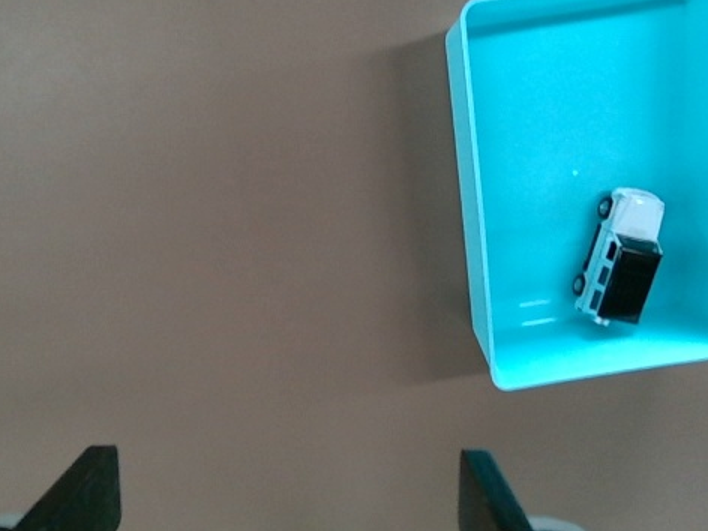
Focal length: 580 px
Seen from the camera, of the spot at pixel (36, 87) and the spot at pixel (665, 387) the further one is the spot at pixel (665, 387).
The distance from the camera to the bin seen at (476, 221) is 49.5cm.
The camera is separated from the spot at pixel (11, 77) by 50.8cm.
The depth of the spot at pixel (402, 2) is 51.2cm.
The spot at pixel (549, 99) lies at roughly 54.4cm from the camera.
